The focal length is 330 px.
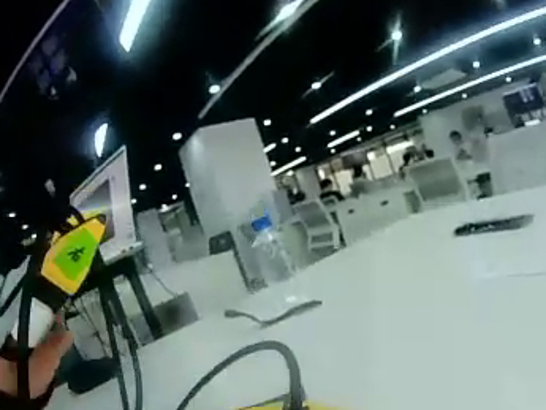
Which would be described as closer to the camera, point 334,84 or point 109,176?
point 109,176

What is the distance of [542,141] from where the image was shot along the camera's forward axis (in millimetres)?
718

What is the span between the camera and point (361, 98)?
5180 mm

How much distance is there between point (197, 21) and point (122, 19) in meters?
0.950

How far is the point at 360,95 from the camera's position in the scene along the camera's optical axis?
5.100m

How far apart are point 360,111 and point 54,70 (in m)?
5.157

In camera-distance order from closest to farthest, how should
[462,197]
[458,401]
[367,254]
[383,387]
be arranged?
[458,401]
[383,387]
[367,254]
[462,197]

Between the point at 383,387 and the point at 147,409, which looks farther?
the point at 147,409

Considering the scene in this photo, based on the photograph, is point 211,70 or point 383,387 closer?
point 383,387

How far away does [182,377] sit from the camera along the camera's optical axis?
0.348 meters

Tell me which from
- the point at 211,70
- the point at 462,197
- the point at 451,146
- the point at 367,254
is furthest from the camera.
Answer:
the point at 451,146

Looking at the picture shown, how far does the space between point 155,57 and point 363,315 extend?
3608 millimetres

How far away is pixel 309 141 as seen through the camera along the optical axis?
17.788ft

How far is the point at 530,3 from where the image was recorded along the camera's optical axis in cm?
282.5

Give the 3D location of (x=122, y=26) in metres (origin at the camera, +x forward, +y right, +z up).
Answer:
(2.110, -1.167, 1.383)

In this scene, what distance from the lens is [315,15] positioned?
3.336 m

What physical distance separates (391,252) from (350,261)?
3.51 inches

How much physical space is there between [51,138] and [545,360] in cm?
115.3

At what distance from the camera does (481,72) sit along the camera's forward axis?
458.8 cm

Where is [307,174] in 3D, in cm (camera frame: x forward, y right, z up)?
(532.0, 55.1, 48.4)

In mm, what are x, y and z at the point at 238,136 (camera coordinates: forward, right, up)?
(5260, -562, 1089)

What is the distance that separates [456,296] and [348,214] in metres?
2.743

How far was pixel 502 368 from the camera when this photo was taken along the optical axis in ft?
0.529
